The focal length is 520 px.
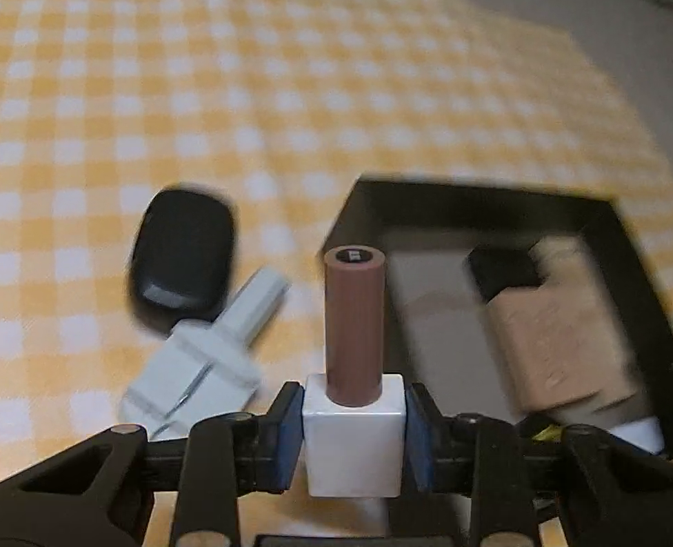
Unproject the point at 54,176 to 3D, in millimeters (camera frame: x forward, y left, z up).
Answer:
(266, 166, 56)

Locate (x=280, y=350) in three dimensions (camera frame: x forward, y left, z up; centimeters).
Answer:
(26.3, 2.9, -4.0)

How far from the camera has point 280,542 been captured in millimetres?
62

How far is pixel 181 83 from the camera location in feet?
1.11

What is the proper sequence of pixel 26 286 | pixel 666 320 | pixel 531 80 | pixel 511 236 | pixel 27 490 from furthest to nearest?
pixel 531 80 > pixel 511 236 > pixel 666 320 > pixel 26 286 > pixel 27 490

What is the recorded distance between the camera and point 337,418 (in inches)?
5.22

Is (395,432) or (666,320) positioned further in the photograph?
(666,320)

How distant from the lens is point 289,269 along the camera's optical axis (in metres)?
0.29

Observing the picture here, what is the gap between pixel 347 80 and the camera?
1.301 ft

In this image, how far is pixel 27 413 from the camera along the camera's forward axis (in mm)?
197

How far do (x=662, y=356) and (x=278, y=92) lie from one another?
1.079ft

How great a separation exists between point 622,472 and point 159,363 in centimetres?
19.8

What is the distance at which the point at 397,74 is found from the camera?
421 mm

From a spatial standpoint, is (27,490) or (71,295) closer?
(27,490)

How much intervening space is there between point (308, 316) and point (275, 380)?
42 millimetres

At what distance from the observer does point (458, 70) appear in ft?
1.49

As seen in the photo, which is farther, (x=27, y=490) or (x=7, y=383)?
(x=7, y=383)

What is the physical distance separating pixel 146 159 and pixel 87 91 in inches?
2.95

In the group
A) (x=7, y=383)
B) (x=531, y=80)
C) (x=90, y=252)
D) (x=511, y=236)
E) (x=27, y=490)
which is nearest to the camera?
(x=27, y=490)

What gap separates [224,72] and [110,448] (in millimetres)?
328

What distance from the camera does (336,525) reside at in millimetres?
222

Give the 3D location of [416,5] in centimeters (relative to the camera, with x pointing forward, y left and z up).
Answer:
(48.9, -8.3, 28.5)

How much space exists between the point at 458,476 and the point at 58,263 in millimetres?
227
